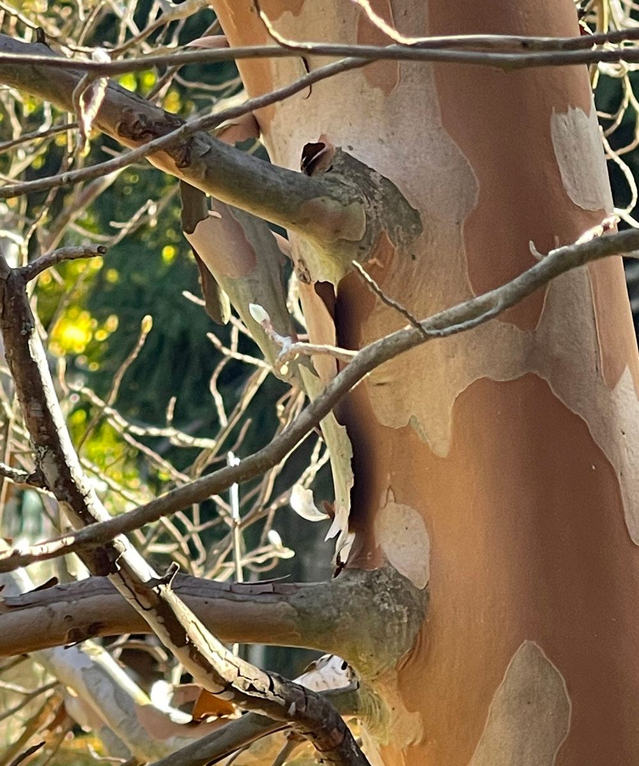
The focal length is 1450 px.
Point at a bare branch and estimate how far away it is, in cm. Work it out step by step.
Position in the image: (58, 259)
Endpoints: (19, 271), (103, 245)
Apparent size = sqrt((103 - 19)^2 + (271 - 245)^2) = 88 px
Physical size: about 4.5 cm
Distance from the camera = focal length * physical size / apparent size = 1450 * 4.5 / 88 = 74.1 cm
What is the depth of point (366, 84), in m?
0.993
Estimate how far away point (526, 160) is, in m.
0.959
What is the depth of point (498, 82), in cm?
95.9
